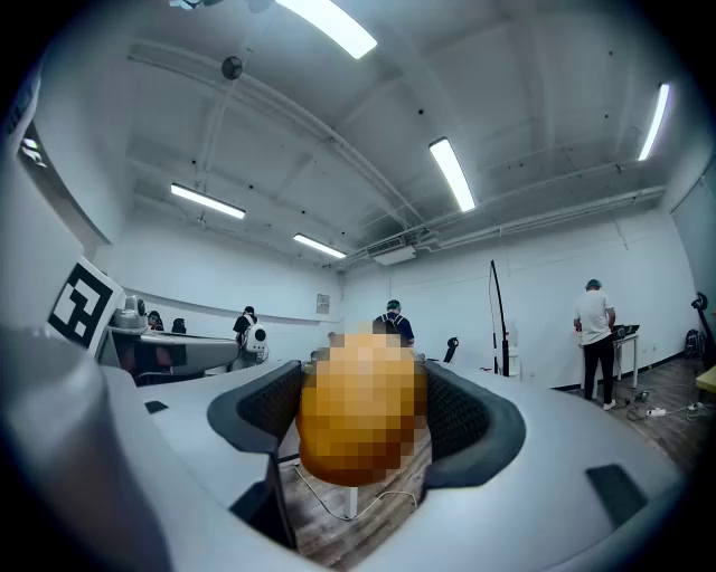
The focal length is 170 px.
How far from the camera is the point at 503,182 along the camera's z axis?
229.8 centimetres

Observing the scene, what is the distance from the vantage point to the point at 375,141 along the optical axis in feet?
6.657

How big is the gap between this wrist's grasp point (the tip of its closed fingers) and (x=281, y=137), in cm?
288.7

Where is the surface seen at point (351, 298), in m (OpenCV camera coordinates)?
(-0.326, 0.542, 5.304)

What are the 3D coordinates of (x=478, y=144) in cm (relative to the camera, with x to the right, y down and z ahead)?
(171.8, -203.4, 181.5)

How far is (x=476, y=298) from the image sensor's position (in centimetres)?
305.9

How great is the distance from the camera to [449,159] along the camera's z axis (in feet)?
4.852

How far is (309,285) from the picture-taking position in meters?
4.852

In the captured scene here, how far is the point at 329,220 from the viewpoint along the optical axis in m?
3.635

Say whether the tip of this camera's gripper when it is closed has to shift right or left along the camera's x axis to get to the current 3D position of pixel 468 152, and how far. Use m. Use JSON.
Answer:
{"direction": "right", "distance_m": 1.620}

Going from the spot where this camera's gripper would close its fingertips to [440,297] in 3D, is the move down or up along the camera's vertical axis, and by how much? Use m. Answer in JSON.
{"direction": "down", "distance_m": 0.305}

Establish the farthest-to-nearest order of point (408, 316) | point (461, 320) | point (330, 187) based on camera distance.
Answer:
point (408, 316), point (461, 320), point (330, 187)

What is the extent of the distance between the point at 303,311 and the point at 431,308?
334.1 cm

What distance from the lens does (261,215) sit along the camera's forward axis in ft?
10.488

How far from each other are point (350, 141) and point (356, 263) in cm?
361.1

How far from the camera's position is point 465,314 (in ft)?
10.272

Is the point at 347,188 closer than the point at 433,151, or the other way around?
the point at 433,151

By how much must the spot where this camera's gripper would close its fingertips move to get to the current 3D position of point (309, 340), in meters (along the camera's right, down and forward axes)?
(-1.495, 1.614, 4.466)

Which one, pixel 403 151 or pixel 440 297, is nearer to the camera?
pixel 403 151

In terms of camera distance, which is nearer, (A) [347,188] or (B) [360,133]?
(B) [360,133]

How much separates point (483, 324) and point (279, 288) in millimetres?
4771

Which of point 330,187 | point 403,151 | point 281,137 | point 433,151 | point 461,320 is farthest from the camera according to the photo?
point 461,320

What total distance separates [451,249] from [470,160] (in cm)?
195.5

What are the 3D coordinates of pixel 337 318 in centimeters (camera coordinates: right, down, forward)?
(-80.5, 120.9, 538.4)

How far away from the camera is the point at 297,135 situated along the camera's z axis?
5.839 feet

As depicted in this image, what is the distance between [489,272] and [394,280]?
2274mm

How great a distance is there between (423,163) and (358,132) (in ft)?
3.684
